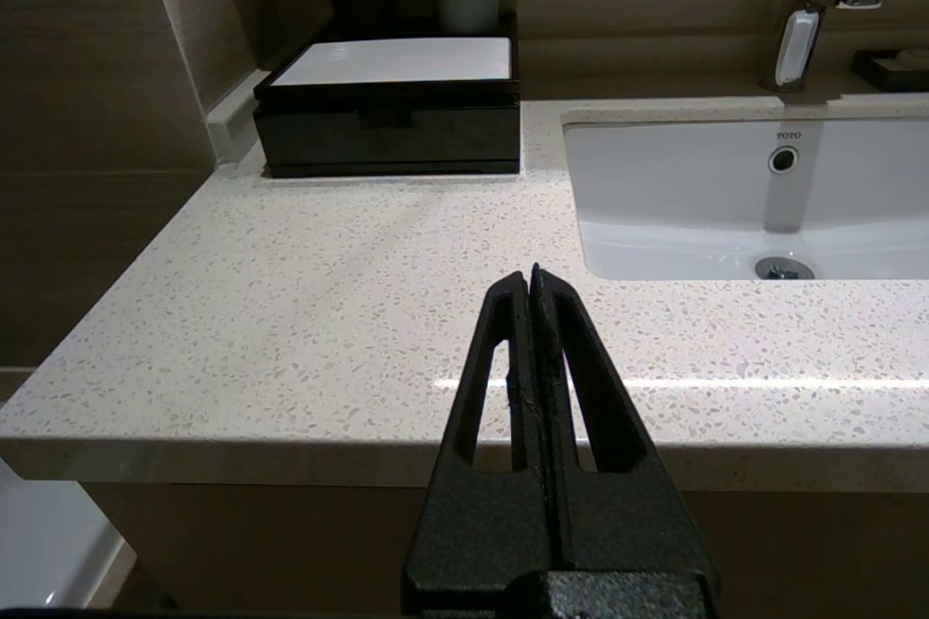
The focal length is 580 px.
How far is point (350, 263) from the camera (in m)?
0.394
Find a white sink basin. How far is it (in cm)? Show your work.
Position in the image: (912, 199)
Edges: (809, 121), (809, 267)
Size in the image = 267 - 121 = 146 px
True size ≈ 15.3 cm
Depth = focal length * true size / size in the image = 580 * 15.3 / 146 = 60.8 cm
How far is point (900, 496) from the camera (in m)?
0.291
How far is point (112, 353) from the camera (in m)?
0.335
